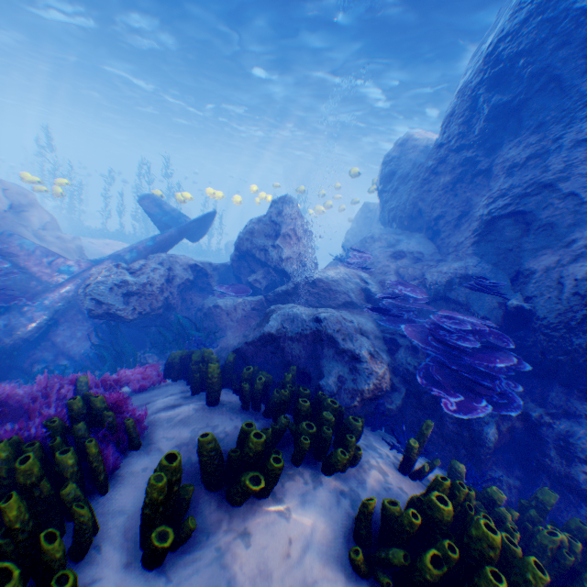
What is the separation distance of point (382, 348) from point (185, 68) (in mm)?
22115

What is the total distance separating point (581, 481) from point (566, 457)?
293mm

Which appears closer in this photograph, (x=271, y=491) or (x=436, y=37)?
(x=271, y=491)

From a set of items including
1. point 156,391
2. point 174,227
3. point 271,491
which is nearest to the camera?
point 271,491

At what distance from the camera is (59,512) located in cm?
220

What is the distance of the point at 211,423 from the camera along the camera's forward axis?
12.2 ft

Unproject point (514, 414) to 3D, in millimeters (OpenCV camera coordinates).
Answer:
(3417, 1868, 4547)

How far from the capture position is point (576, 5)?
217 inches

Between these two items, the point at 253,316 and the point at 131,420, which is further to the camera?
the point at 253,316

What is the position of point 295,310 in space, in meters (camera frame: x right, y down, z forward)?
(0.04, 0.32, 5.49)

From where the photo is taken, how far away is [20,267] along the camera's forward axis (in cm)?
820

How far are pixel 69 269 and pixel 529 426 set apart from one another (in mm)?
11473

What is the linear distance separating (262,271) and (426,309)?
4.94 metres

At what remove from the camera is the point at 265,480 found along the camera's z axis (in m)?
2.71

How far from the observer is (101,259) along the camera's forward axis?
931 cm

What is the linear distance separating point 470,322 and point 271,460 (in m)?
4.14

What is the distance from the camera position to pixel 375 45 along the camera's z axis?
13266mm

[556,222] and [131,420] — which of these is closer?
[131,420]

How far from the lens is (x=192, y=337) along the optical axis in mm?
7688

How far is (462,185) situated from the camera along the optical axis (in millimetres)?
8109

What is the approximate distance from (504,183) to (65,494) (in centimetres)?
888

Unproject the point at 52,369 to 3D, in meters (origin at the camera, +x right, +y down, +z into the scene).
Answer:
(-5.92, 1.86, 7.21)

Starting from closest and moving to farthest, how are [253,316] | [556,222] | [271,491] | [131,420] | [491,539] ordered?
[491,539], [271,491], [131,420], [556,222], [253,316]
